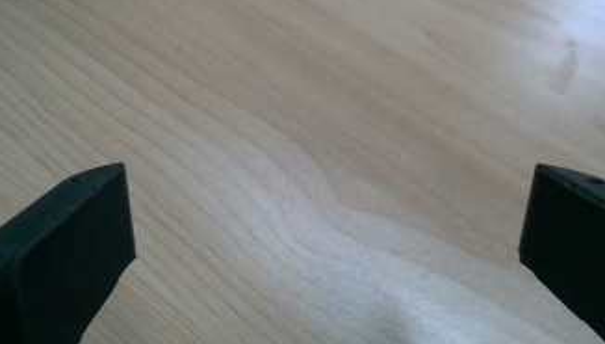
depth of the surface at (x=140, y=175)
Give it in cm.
17.5 cm
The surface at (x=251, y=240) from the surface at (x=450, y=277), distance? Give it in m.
0.078 m
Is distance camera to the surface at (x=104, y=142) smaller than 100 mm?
no
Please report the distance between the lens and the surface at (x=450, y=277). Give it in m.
0.158 m
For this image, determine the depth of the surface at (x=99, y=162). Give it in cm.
17.8 cm
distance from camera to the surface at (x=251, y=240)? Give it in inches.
6.4 in
